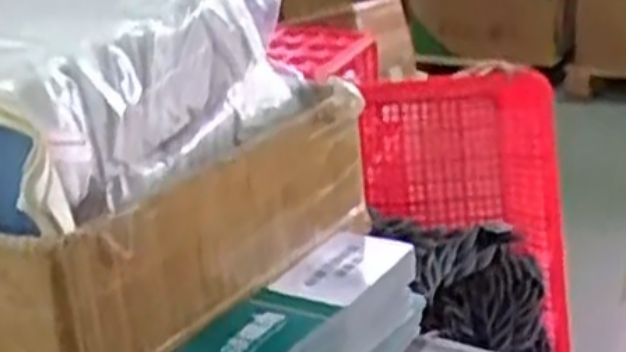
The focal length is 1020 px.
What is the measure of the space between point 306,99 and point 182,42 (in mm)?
203

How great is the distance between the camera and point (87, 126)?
73.5cm

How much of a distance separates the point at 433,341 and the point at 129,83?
1.174 ft

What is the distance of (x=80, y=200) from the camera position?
0.720 meters

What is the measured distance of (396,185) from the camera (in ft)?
6.806

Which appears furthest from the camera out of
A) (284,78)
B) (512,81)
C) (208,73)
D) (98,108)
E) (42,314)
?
(512,81)

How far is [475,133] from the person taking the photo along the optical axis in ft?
6.224

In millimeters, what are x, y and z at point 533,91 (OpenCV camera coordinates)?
(376, -145, 1724)

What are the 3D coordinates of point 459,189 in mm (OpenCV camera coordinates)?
(289, 26, 1997)

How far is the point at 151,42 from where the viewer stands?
792 mm

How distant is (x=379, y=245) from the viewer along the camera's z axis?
905 mm

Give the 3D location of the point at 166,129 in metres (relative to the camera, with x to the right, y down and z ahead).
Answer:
(-0.115, -0.037, 0.823)

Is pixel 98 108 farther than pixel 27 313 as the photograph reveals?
Yes

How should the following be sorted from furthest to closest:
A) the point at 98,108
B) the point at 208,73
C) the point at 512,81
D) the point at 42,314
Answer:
the point at 512,81 → the point at 208,73 → the point at 98,108 → the point at 42,314

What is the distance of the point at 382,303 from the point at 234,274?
129 millimetres

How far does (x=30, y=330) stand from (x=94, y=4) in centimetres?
32.8

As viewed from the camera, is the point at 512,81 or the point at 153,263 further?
the point at 512,81

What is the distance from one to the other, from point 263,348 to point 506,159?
1157 mm

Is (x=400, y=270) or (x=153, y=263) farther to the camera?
(x=400, y=270)

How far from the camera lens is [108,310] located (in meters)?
0.706

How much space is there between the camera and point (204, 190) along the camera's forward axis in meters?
0.777

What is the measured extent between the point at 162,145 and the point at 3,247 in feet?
0.625

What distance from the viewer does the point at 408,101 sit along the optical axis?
6.441 ft
